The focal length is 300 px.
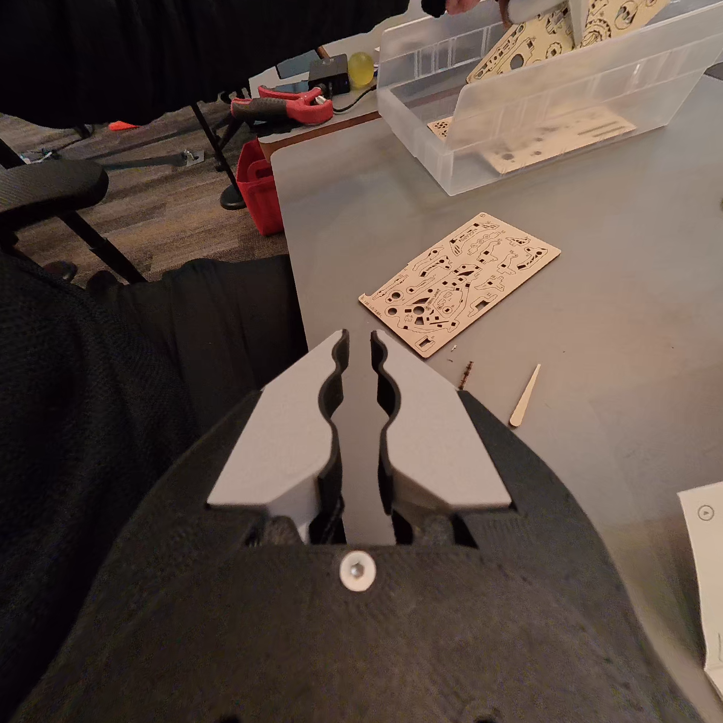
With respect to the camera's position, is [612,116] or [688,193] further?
[612,116]

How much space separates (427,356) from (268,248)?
1.40 m

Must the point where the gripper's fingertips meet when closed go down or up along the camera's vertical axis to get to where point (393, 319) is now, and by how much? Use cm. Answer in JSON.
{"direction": "up", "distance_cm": 2.2}

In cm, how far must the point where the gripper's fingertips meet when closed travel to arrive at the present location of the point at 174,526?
11.1

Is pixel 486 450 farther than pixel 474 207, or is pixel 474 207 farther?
pixel 474 207

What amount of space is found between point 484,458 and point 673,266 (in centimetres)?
30.7

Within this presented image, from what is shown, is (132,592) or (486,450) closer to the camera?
(132,592)

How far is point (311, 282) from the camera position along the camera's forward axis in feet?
1.01

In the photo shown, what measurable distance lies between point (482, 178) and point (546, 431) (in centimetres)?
28.5

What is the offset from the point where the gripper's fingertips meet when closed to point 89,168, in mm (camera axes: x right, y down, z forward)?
(-282, -185, 161)

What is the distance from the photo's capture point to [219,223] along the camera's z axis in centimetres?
162.1

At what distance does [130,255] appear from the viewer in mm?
1594

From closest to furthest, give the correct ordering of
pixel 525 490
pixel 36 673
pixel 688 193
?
pixel 525 490 → pixel 36 673 → pixel 688 193

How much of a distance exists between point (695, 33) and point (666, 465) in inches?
14.97

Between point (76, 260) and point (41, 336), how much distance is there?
2092 millimetres

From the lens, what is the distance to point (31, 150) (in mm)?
2586

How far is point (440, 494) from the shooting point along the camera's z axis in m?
0.07

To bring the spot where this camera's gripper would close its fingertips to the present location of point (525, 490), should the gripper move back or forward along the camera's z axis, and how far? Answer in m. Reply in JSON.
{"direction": "back", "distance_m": 0.086}

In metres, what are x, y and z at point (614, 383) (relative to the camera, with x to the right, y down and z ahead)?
(0.175, 0.015, 0.210)

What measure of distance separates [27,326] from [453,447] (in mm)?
222

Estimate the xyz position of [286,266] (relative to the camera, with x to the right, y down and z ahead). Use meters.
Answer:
(-0.089, -0.113, 0.362)

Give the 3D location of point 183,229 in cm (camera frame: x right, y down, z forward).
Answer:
(-96.1, -71.5, 164.2)

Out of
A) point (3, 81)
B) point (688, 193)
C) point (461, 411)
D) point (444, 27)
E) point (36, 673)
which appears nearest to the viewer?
point (461, 411)

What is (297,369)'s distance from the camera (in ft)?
0.34

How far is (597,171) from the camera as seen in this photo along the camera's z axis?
32.7 centimetres

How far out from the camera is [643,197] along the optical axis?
29.6 centimetres

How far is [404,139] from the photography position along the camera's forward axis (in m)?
0.37
